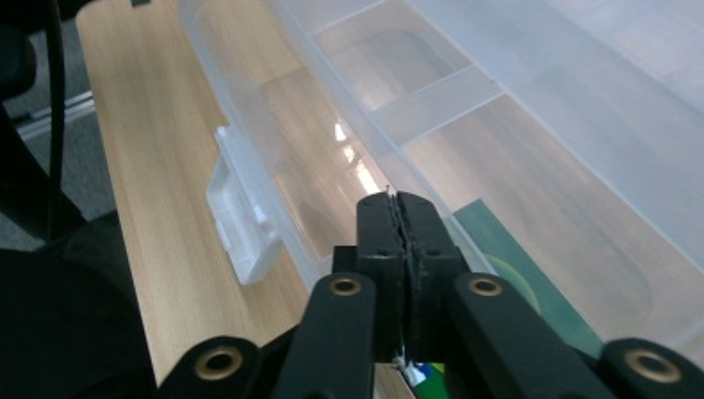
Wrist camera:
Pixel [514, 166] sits 28.4 cm from the camera.
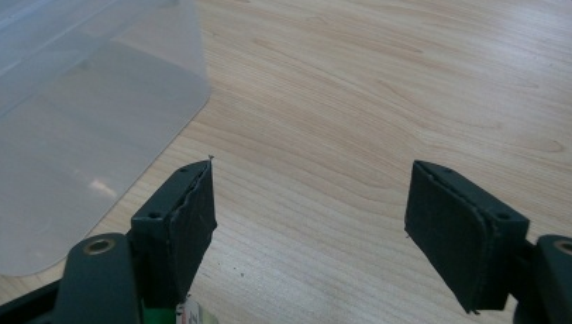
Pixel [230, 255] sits 17.0 cm from the camera.
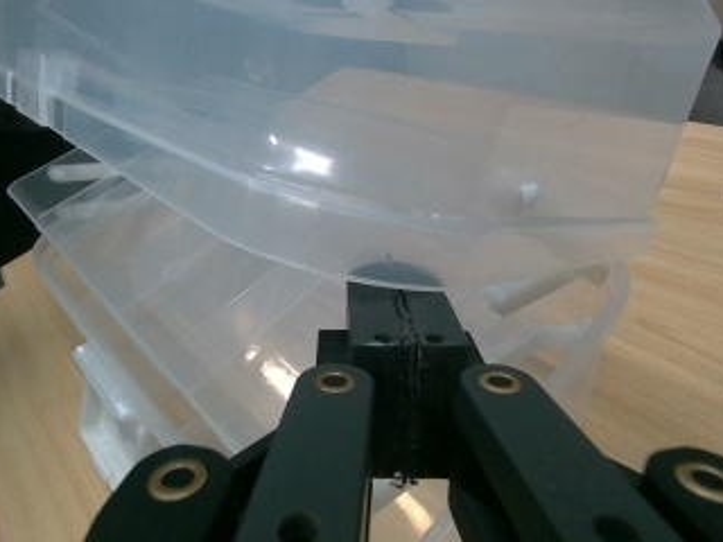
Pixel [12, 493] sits 30.1 cm from the camera.
